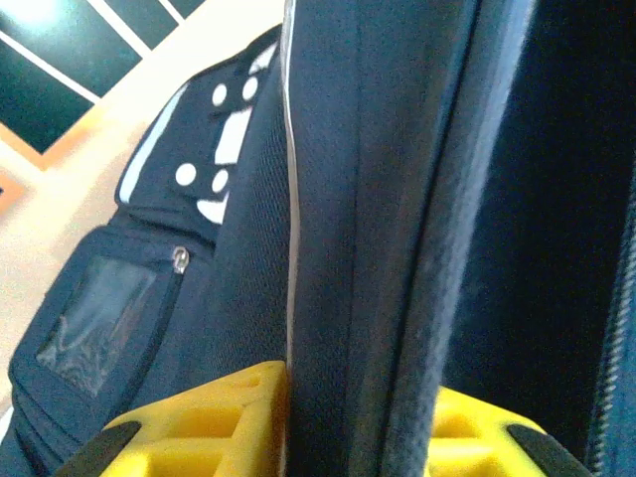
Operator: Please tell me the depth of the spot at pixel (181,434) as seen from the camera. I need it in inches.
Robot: 2.7 inches.
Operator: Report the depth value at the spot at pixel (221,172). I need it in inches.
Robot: 9.2 inches.
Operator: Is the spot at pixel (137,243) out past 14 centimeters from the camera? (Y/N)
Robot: Y.
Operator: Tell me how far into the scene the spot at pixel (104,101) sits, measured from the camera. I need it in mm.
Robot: 381 millimeters.
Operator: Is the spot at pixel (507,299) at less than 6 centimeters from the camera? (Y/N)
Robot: N.
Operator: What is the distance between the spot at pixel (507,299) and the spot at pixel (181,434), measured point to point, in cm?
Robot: 9.5 centimeters.
